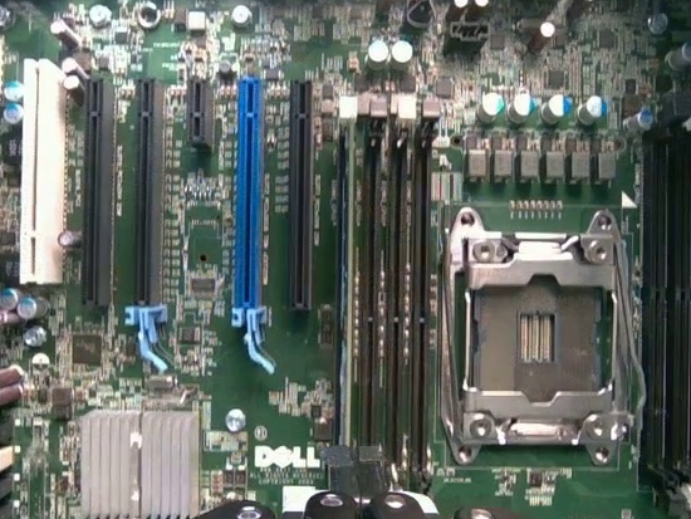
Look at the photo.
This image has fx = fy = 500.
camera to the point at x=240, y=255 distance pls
I'd say 7.6 in.

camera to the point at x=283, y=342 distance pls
I'd say 7.9 in.

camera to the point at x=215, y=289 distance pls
I'd say 7.9 in.

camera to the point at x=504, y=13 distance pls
I'd say 8.2 in.

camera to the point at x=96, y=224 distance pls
I'd say 7.6 in.

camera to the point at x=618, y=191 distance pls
I'd say 8.2 in.

